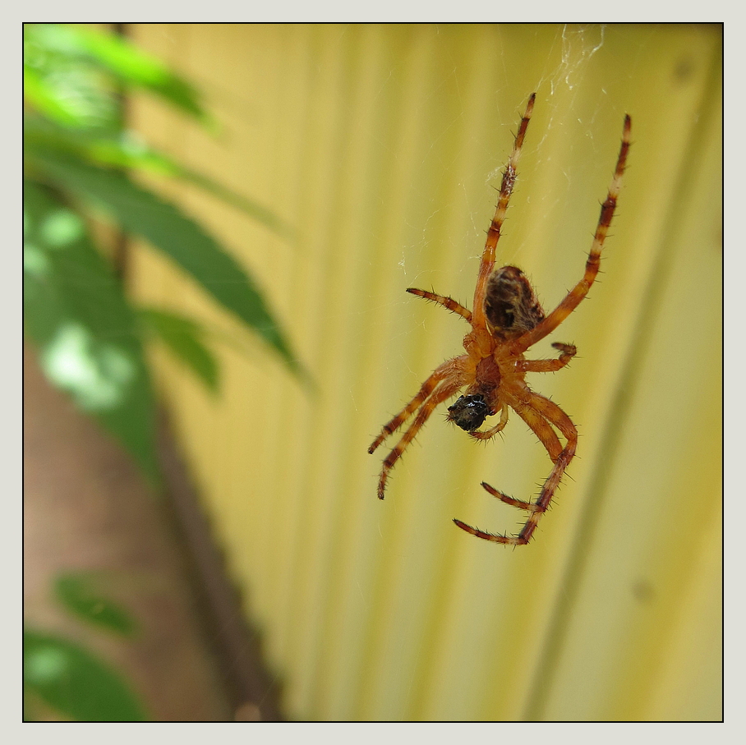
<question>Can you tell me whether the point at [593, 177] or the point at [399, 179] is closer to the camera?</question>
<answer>The point at [593, 177], it seems.</answer>
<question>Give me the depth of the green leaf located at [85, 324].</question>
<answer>Somewhere near 15.3 cm.</answer>
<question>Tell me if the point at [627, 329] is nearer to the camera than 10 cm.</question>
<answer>no</answer>
